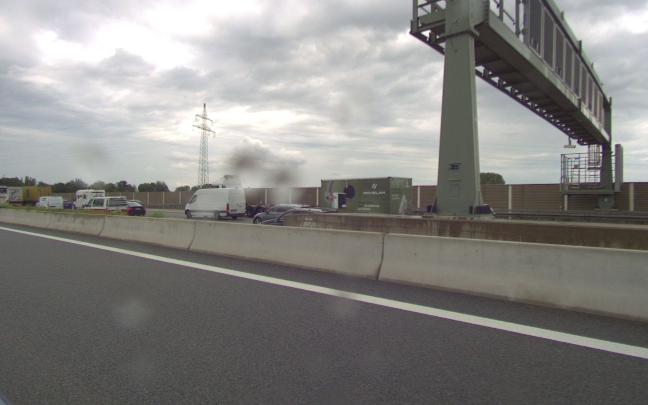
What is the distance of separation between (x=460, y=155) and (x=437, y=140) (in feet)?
1.86

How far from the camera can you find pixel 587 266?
17.5ft

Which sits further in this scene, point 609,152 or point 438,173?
point 609,152

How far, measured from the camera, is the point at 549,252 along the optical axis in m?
5.61

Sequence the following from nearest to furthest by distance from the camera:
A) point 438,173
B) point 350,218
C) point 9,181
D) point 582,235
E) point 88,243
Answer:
point 582,235 < point 438,173 < point 350,218 < point 88,243 < point 9,181

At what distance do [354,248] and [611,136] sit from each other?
1071 inches

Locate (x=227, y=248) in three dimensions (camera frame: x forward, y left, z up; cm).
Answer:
(998, 238, -107)

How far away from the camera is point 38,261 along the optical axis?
9.81 m

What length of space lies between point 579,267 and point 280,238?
553cm

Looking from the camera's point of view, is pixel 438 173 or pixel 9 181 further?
pixel 9 181

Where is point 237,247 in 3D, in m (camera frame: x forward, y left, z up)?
(9.79, 2.08, -1.05)

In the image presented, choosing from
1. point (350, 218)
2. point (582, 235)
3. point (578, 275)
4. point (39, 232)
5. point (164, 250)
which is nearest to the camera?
point (578, 275)

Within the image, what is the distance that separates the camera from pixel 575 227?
265 inches

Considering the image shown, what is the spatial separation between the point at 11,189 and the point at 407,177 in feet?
275

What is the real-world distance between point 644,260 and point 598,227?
1.74 m

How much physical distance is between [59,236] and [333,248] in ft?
41.5

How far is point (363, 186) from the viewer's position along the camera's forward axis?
65.7ft

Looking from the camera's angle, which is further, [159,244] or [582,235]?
[159,244]

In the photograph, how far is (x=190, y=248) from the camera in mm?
10946

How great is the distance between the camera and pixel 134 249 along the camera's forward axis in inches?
459

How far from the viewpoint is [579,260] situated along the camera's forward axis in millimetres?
5375

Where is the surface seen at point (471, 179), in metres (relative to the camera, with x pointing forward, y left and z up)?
(8.37, -2.99, 0.47)

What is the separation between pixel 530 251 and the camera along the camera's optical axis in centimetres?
576
